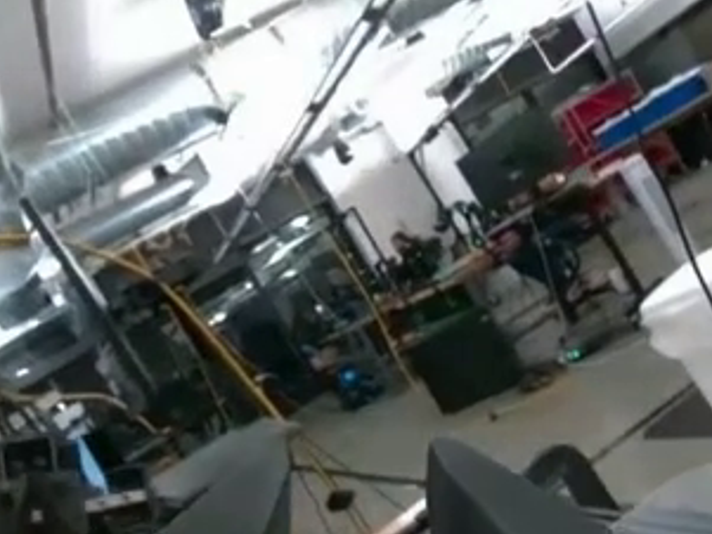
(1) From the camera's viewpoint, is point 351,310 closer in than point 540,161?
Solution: No
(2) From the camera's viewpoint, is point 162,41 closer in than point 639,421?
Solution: No
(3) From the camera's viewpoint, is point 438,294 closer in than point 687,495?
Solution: No
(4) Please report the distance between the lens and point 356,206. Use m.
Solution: It's roughly 5.18 m from the lens.
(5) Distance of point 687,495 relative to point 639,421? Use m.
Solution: It's about 2.76 m.
